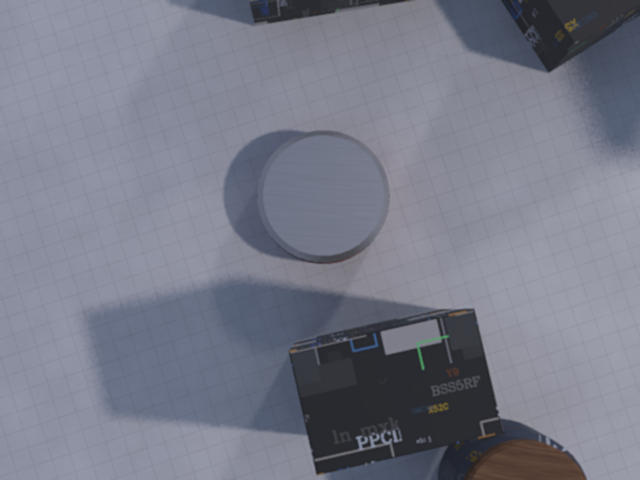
<question>The can at (323, 197) — depth? Report lengths in mm.</question>
<answer>Around 691 mm.</answer>
<question>The spot at pixel (398, 264) vs the spot at pixel (358, 369), which is nearer the lens?</question>
<answer>The spot at pixel (358, 369).</answer>
<question>What's the distance between the can at (323, 197) and the box at (394, 388)? Report lengths in mm.</question>
<answer>Around 178 mm.</answer>
<question>Distance, the spot at pixel (291, 163) to the spot at pixel (386, 448)? Report lengths in mm.</question>
<answer>Around 217 mm.</answer>
